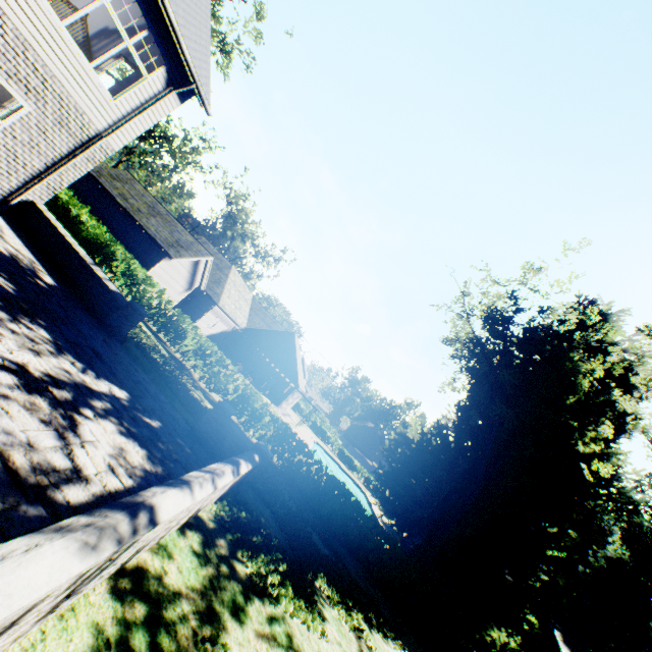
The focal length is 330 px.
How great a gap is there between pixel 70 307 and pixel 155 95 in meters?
7.07

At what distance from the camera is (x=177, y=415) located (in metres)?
7.88

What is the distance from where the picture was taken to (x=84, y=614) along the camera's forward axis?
2736mm

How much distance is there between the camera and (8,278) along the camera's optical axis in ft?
20.7

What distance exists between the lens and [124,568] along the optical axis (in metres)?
3.41

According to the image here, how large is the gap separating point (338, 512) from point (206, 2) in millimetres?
21533

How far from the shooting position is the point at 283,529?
301 inches

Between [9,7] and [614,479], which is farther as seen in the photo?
[614,479]

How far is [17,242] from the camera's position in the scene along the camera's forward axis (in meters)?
8.23

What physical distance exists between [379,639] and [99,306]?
35.7 feet

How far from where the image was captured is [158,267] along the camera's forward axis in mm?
22547

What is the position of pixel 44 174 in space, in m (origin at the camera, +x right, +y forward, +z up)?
(-8.07, 9.34, 4.34)

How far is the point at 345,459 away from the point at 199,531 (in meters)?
53.3

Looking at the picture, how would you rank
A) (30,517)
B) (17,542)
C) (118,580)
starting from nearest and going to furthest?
(17,542)
(30,517)
(118,580)

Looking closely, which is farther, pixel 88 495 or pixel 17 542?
pixel 88 495

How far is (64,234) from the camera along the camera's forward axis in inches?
364

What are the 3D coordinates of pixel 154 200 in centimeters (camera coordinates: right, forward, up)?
(-1397, 2653, 1024)

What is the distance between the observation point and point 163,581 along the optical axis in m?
3.71

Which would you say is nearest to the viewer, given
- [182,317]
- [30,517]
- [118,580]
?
[30,517]

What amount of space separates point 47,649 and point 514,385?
21547mm

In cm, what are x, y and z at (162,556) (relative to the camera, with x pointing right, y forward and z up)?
(-200, 398, -282)

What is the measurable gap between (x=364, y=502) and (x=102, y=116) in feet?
147

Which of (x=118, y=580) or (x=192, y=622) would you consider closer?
(x=118, y=580)
